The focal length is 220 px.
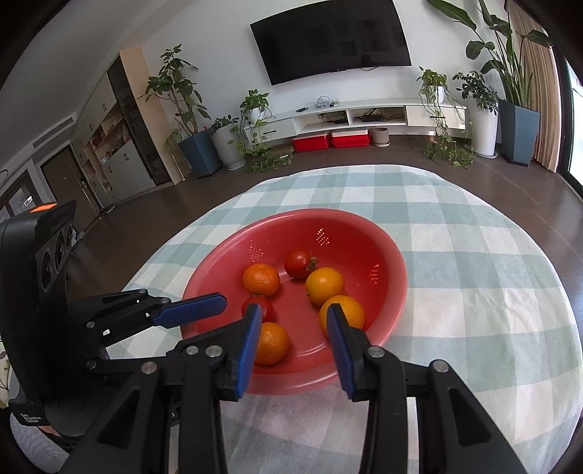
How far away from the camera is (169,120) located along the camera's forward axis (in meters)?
2.29

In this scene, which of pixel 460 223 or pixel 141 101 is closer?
pixel 460 223

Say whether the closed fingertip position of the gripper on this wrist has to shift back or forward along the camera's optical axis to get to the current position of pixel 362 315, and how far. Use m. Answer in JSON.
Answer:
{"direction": "forward", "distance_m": 0.037}

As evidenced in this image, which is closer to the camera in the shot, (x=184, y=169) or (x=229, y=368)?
(x=229, y=368)

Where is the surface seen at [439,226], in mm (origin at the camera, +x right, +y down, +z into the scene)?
(192, -35, 245)

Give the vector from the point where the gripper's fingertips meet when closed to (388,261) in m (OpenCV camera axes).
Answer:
(0.073, -0.030, 0.034)

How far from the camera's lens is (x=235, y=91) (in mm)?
1842

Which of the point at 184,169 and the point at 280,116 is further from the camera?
the point at 184,169

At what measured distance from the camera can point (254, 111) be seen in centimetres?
180.1

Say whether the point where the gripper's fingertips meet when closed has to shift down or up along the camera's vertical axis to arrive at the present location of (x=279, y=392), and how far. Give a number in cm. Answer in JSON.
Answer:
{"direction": "down", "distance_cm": 4.2}

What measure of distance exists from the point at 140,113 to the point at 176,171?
1.06 meters

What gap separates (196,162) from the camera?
7.452ft

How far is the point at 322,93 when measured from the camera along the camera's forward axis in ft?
5.57

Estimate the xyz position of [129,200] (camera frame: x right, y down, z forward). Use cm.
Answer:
(-320.4, -104.5, 342.3)

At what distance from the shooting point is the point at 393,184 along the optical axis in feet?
1.14

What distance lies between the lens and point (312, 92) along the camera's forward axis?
1713 millimetres

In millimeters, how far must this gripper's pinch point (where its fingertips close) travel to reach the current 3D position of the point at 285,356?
76

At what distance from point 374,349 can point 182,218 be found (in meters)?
2.01

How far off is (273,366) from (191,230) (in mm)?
329

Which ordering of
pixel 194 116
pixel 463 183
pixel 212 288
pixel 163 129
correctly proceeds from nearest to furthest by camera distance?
pixel 212 288 → pixel 463 183 → pixel 194 116 → pixel 163 129

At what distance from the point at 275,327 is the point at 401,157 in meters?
1.76

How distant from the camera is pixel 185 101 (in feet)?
6.08

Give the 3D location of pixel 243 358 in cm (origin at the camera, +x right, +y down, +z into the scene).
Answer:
(-1.9, 4.1, 7.8)

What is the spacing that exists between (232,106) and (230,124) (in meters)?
0.27

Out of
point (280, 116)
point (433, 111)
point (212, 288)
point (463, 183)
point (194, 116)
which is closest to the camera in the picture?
point (212, 288)

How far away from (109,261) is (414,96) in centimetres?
338.2

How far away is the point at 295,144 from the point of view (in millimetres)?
2006
